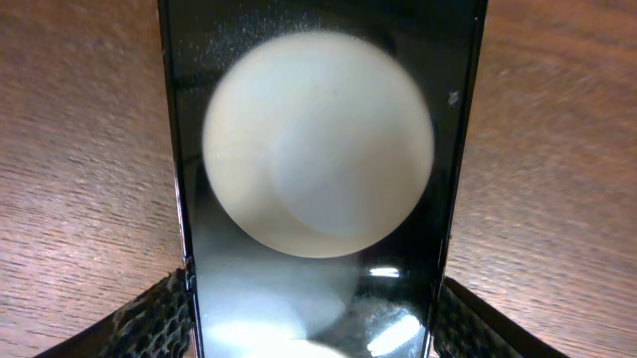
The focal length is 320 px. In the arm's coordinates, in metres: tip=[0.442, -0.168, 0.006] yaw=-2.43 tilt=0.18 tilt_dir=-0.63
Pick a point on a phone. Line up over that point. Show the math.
Phone: at (343, 306)
Going straight down, the gripper lands at: (316, 284)
Error right in the image ≈ 0.009 m
Error up in the image ≈ -0.008 m
Image right, in the arm's axes = (cos(yaw), sin(yaw)) = (cos(-2.43), sin(-2.43)) = (-0.757, -0.653)
Image up, in the arm's axes = (-sin(yaw), cos(yaw)) = (0.653, -0.757)
Move = error right · image right + error up · image up = 0.009 · (-0.757, -0.653) + (-0.008) · (0.653, -0.757) = (-0.012, 0.000) m
Target = tip + move = (0.442, -0.168) + (-0.012, 0.000) = (0.430, -0.168) m
Distance to move = √((-0.012)² + 0.000²) = 0.012 m
Already lined up (within 0.02 m)? 0.012 < 0.02, so yes
